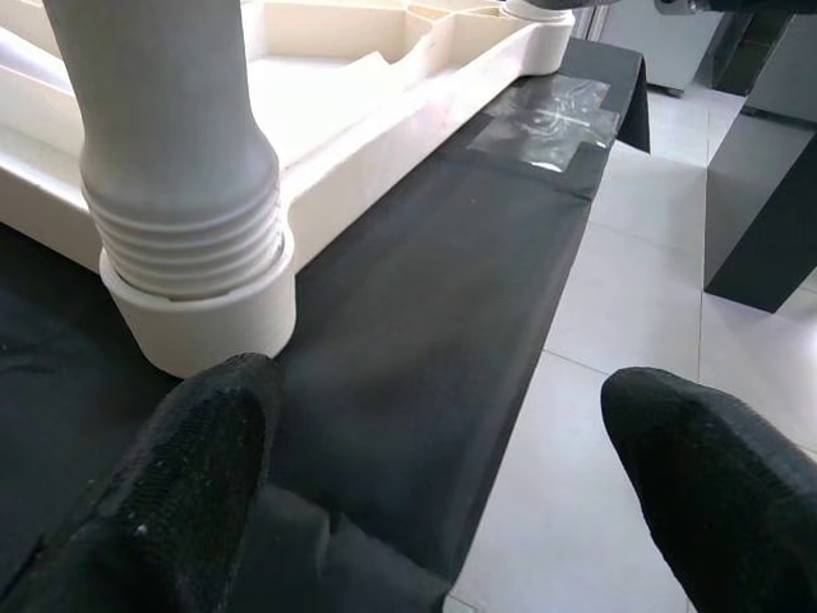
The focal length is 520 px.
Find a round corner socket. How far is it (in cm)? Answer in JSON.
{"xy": [185, 337], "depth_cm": 14.9}
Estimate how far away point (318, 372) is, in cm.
17.2
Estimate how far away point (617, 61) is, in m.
0.448
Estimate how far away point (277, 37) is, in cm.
38.1
